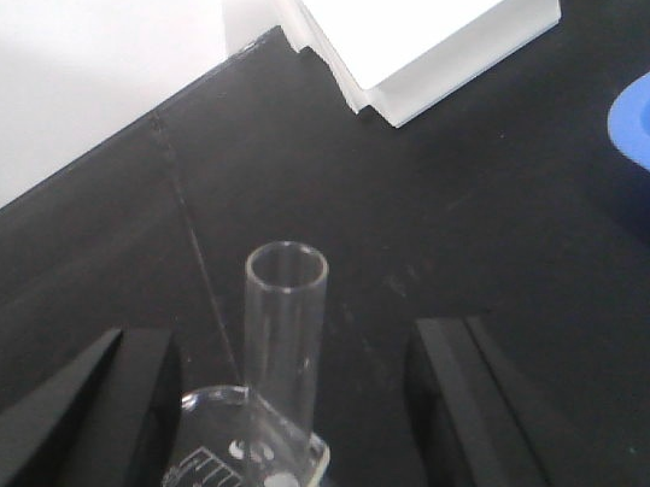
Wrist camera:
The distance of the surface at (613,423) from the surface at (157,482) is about 20.1 centimetres.
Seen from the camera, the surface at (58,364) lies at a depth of 41.9 centimetres.
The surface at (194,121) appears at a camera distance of 57.9 centimetres.
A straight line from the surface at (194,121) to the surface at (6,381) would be 28.7 centimetres long.
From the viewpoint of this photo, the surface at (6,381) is 43.5 centimetres away.
